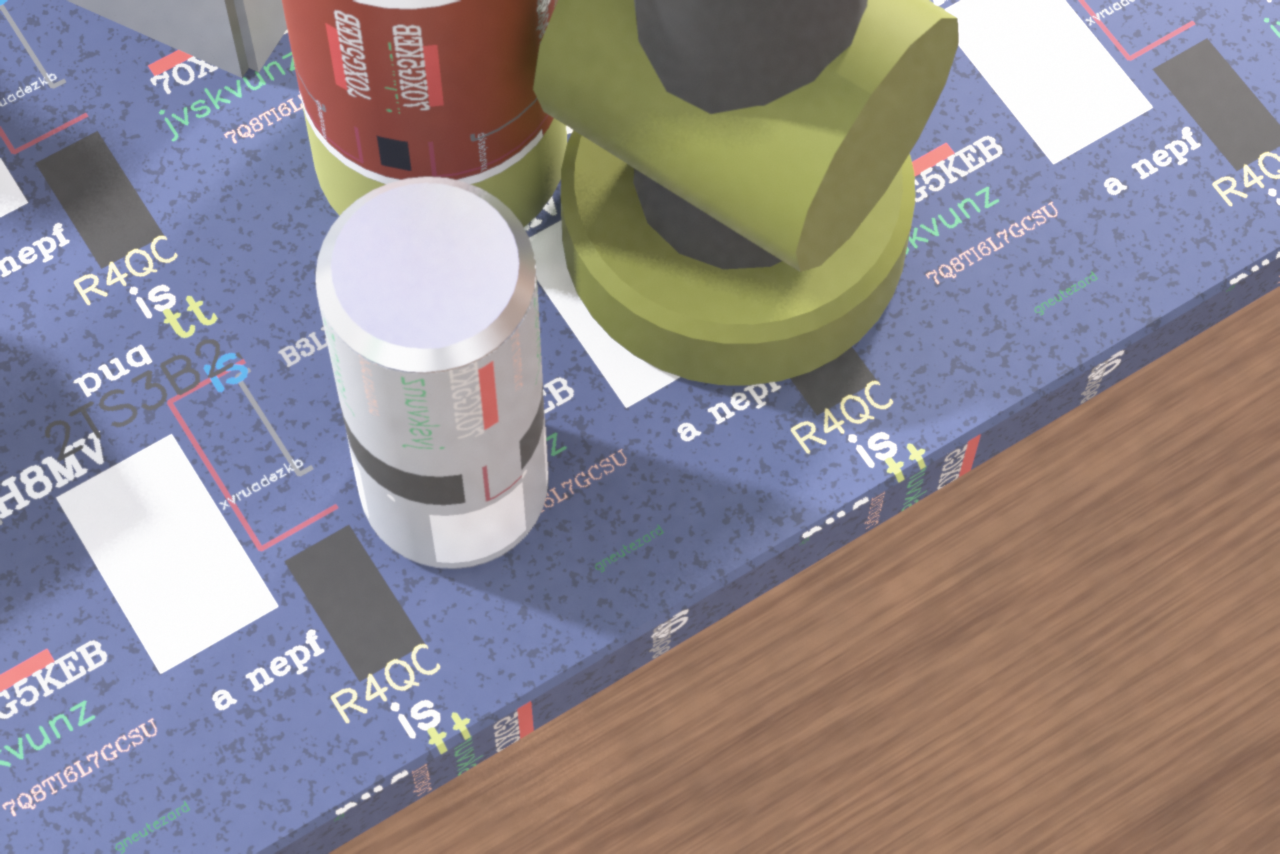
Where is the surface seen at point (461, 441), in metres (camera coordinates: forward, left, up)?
(0.704, 0.045, -0.004)

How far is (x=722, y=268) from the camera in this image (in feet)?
2.572

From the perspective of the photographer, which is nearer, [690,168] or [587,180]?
[690,168]

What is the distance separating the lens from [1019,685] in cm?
177.0

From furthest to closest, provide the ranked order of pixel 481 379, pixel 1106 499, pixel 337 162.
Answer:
pixel 1106 499 > pixel 337 162 > pixel 481 379

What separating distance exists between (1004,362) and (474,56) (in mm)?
186

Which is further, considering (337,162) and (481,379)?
(337,162)

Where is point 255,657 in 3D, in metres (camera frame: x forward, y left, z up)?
(0.772, 0.106, -0.063)

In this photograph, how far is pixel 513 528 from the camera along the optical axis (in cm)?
77.0

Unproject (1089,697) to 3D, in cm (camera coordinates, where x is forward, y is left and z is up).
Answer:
(176.7, -28.3, -17.0)

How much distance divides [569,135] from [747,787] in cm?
95.5

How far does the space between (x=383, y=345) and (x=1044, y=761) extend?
1.152 metres

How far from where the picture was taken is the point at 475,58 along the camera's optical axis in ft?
2.404

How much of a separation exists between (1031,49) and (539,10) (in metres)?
0.187

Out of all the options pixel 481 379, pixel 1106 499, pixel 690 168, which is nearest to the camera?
pixel 481 379

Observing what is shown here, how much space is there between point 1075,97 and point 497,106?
0.193 meters

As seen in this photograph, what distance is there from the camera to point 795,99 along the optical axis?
0.700 m

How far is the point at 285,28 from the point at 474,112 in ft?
0.408

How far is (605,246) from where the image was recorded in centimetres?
78.7

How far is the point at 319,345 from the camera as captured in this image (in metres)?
0.813

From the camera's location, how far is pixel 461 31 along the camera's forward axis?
0.719 m

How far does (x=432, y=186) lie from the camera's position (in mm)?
681
